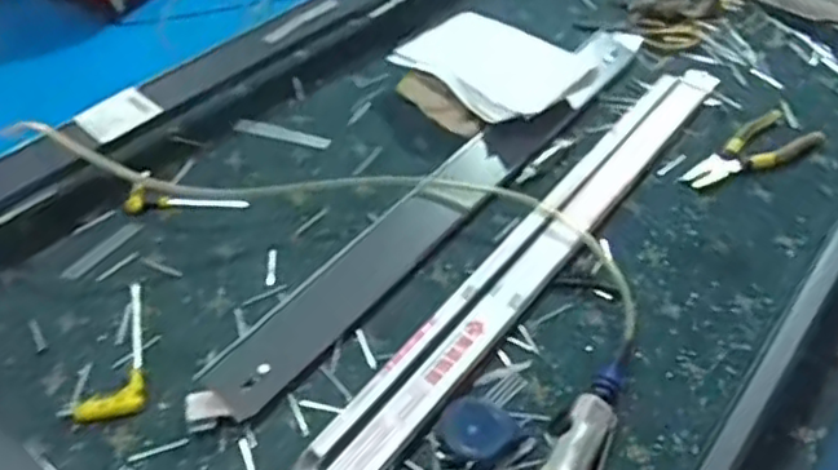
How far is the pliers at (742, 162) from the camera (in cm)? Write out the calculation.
Edge pixels: (698, 190), (819, 130)
True size across the view ≈ 16.7 cm
Size in pixels = √((819 - 698)² + (190 - 130)²) = 135 px
Focal length ≈ 810 px
Depth = focal length · true size / size in pixels = 810 · 16.7 / 135 = 100.2 cm
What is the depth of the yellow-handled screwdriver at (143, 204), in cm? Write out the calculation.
Edge pixels: (123, 202), (248, 202)
True size across the view ≈ 14.6 cm
Size in pixels = 248 - 123 = 125 px
Depth = focal length · true size / size in pixels = 810 · 14.6 / 125 = 94.6 cm
